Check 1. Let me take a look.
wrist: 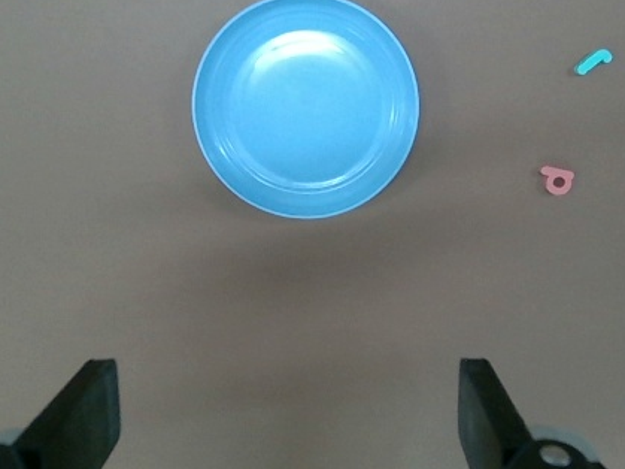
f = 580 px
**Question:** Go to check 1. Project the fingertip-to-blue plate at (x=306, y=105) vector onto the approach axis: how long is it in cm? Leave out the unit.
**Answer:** 36.6

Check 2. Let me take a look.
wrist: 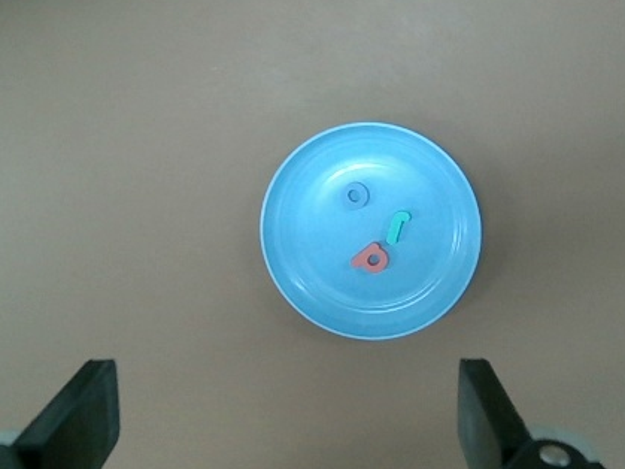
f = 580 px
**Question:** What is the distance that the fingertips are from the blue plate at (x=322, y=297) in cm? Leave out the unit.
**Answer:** 38.1

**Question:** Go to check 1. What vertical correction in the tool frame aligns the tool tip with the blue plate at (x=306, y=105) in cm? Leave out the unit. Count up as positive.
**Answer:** +7.3

